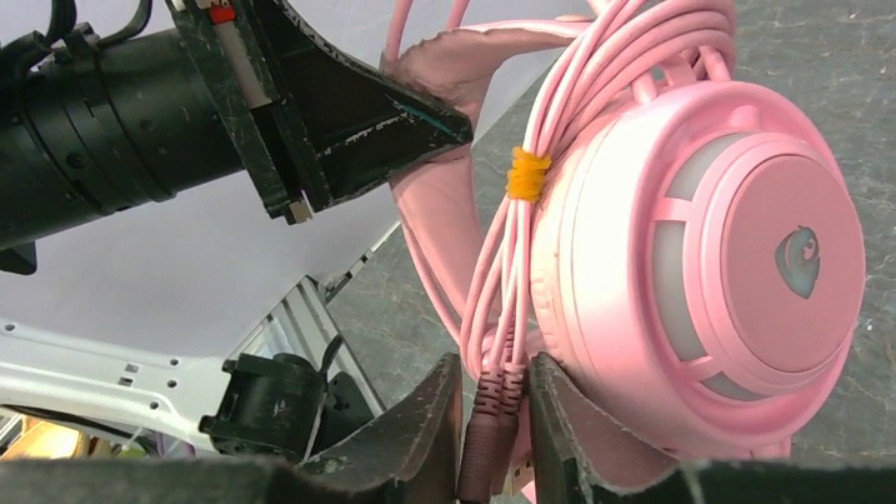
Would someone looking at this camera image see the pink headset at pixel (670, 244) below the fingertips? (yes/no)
No.

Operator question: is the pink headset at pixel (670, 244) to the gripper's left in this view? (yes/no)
No.

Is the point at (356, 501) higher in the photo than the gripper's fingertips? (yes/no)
No.

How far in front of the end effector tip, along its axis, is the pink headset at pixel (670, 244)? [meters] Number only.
0.007

